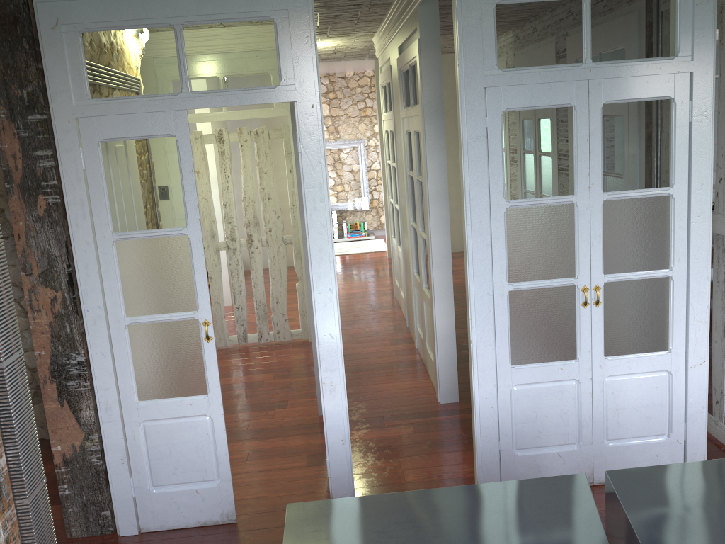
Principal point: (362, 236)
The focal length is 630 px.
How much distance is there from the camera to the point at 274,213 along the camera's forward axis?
5.96m

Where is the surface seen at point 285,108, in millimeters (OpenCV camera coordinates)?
(-704, -1175, 5749)

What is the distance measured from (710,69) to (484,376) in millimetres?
1901

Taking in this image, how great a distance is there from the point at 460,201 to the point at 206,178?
15.7ft

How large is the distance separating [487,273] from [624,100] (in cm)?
109

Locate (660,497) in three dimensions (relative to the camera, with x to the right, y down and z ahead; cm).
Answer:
(106, 93, 224)

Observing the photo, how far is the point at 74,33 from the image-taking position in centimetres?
289

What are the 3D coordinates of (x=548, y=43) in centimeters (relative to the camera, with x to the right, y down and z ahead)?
(90, -94, 305)

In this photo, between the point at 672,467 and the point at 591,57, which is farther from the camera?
the point at 591,57

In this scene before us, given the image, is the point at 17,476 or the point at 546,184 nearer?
the point at 17,476

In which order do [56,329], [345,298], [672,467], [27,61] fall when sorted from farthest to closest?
[345,298] > [56,329] > [27,61] > [672,467]

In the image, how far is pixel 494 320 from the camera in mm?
3267

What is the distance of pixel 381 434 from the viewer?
420cm

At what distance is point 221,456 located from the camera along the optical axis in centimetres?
329

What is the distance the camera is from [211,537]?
10.7 ft

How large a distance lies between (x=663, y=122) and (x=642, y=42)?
0.41 metres

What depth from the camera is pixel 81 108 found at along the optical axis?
9.65 feet

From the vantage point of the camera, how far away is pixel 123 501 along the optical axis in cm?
329

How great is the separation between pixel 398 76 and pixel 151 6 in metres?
2.78

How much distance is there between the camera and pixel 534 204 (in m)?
3.17

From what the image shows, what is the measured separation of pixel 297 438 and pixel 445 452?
1012 millimetres

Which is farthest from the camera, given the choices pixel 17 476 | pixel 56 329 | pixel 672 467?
pixel 56 329
